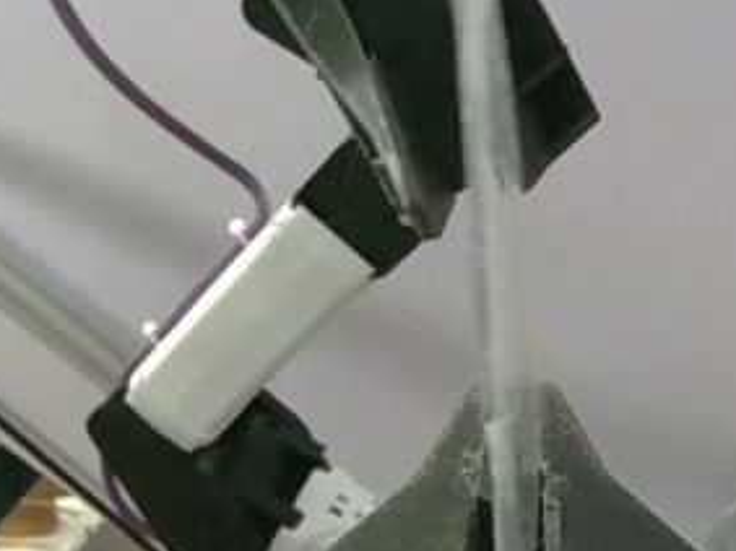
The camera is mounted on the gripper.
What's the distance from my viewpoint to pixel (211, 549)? ~65.6 centimeters.
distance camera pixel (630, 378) ~91.6 centimeters.
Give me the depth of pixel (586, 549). ~8.7 centimeters.
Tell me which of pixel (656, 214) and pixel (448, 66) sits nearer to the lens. Pixel (448, 66).
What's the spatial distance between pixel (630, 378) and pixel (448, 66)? ~57.6 centimeters.
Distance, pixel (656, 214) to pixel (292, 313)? ~38.6 centimeters.
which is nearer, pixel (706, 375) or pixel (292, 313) Pixel (292, 313).
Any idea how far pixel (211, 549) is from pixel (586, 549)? ~59.4 centimeters.
